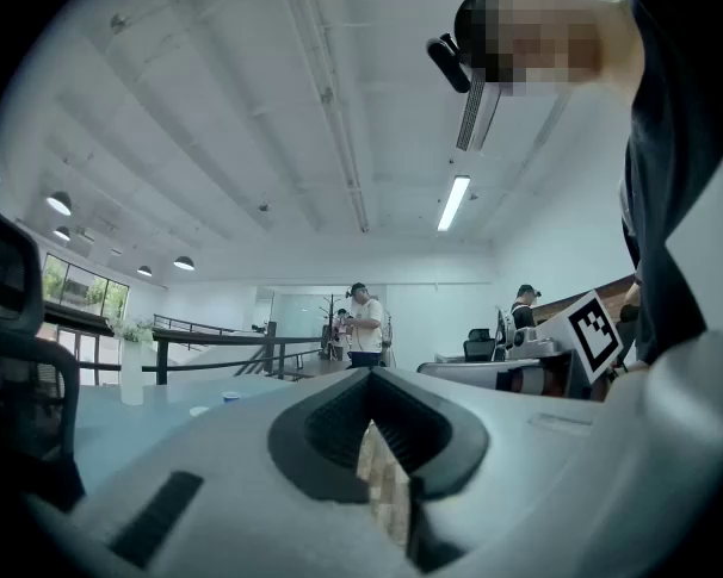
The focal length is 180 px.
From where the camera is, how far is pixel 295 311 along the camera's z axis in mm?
5602

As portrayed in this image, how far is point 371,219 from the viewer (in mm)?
3643

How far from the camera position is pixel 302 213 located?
347.0 centimetres

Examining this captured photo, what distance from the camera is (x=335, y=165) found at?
2.55m

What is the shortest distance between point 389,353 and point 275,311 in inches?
182.99

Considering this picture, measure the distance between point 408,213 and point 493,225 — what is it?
1.85 meters

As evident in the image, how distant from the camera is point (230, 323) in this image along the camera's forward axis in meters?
4.11

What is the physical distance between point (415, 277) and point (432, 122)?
2.78 meters

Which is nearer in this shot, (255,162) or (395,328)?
(255,162)

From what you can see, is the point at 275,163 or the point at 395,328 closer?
the point at 275,163

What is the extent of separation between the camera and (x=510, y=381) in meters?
0.11

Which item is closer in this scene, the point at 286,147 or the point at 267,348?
the point at 286,147

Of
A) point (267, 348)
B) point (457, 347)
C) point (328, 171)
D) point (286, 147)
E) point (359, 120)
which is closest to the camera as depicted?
point (359, 120)

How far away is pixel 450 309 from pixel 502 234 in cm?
199.6

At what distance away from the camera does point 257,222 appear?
3916mm

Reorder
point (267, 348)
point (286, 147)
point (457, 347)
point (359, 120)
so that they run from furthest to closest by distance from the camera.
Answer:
1. point (267, 348)
2. point (457, 347)
3. point (286, 147)
4. point (359, 120)

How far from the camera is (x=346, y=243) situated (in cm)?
412.9

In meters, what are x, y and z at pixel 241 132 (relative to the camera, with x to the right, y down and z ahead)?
(-1.796, -2.276, 1.843)

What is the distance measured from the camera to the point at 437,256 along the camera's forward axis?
147.41 inches

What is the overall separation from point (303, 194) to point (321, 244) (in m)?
1.28

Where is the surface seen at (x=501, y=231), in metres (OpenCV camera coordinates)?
(3.002, -1.214, 3.148)

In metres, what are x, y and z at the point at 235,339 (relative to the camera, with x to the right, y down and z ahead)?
(-1.063, 0.430, 1.334)

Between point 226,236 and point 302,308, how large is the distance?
3.13m
